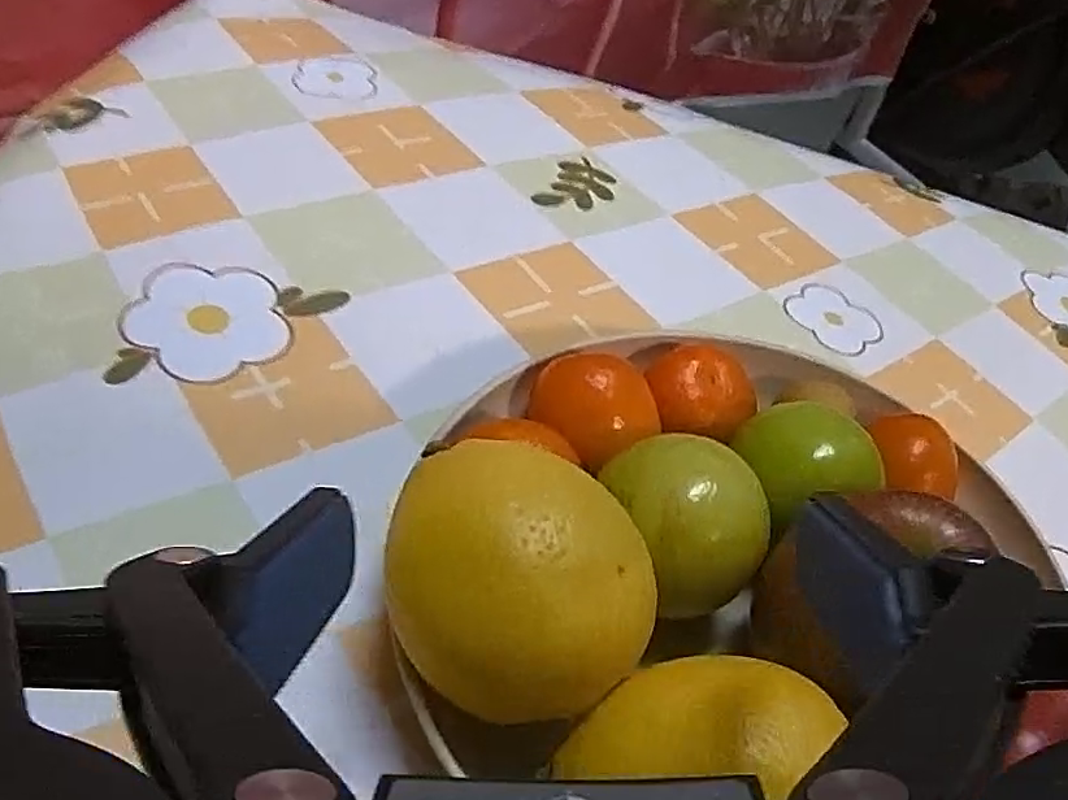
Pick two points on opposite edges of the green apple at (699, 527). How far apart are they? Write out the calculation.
Real size ~ 4.4 cm
Edge pixels: (658, 434), (731, 599)
Size in pixels = sqrt((731 - 658)**2 + (599 - 434)**2) = 180 px
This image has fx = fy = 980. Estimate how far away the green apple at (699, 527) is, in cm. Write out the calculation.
Depth = focal length * real size / size in pixels = 980 * 4.4 / 180 = 24.0 cm
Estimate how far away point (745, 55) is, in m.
1.14
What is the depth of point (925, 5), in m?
1.30
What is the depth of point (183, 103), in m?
0.39
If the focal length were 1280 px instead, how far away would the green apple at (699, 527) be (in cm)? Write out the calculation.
Depth = focal length * real size / size in pixels = 1280 * 4.4 / 180 = 31.3 cm
